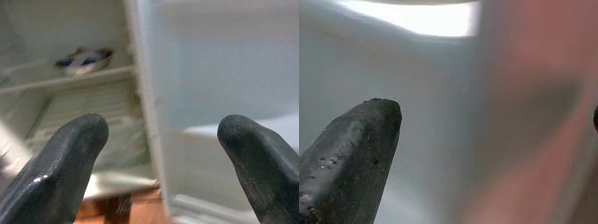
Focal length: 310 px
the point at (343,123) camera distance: 7.6 centimeters
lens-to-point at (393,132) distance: 9.2 centimeters
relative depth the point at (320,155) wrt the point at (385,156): -2.1 centimeters
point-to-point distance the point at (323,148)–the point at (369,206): 2.1 centimeters
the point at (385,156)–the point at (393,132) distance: 0.8 centimeters
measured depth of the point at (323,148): 6.8 centimeters
